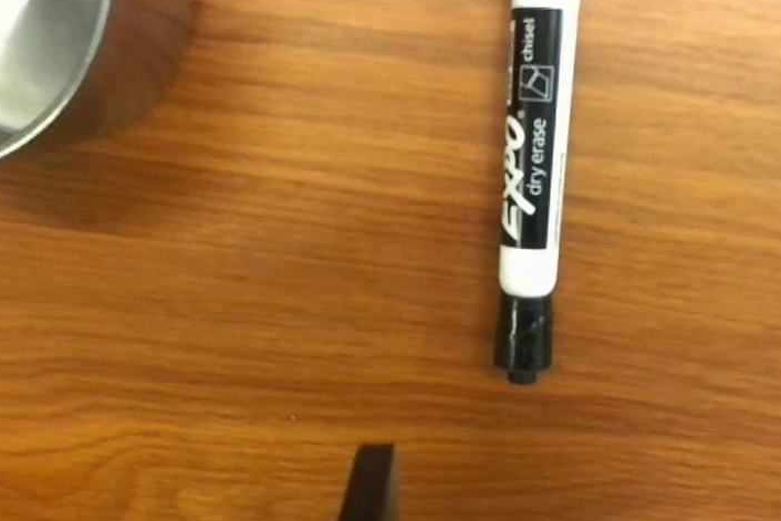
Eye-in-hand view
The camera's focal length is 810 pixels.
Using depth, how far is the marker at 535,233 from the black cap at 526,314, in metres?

Roughly 0.025 m.

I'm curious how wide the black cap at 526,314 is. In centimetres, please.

Roughly 1.7 cm.

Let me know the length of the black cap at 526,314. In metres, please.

Roughly 0.028 m.

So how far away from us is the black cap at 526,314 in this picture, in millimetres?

Roughly 246 mm.

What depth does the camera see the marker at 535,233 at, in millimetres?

Roughly 235 mm.

